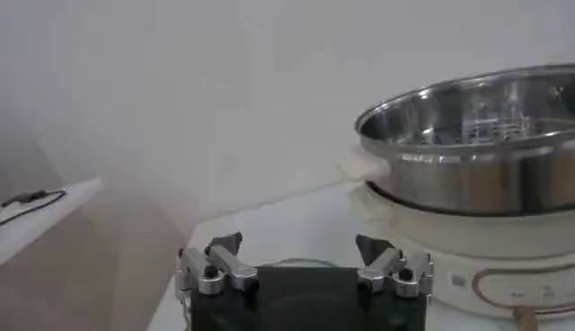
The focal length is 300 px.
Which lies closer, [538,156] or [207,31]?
[538,156]

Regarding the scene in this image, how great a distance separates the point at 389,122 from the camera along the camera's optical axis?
47.5 cm

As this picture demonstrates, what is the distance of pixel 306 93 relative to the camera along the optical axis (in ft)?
2.217

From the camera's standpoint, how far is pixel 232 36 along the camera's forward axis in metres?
0.634

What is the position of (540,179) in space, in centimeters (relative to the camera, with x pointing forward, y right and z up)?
(24.3, 21.0, -1.1)

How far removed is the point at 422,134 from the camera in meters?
0.482

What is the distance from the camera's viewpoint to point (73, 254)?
0.852m

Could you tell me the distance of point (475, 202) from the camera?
27.3cm

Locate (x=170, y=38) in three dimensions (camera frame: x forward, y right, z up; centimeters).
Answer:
(63.8, -24.9, 27.6)

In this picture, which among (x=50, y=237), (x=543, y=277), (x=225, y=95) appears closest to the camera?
(x=543, y=277)

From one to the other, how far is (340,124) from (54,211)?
59.6 centimetres

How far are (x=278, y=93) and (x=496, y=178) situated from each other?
1.638ft

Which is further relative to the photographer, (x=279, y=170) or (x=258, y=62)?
(x=279, y=170)

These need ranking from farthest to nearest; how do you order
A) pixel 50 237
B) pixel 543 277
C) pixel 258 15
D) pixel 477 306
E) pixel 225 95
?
pixel 50 237
pixel 225 95
pixel 258 15
pixel 477 306
pixel 543 277

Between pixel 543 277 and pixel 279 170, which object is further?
pixel 279 170

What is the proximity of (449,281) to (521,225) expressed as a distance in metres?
0.108

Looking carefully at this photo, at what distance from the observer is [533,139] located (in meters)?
0.233

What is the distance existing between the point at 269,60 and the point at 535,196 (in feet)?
1.759

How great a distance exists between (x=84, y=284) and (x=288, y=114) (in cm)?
80.9

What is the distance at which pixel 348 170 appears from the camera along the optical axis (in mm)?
344

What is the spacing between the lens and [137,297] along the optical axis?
0.914m

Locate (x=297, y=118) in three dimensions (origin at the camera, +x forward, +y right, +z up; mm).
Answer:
(698, 29, 112)

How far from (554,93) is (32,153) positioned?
1.055 metres
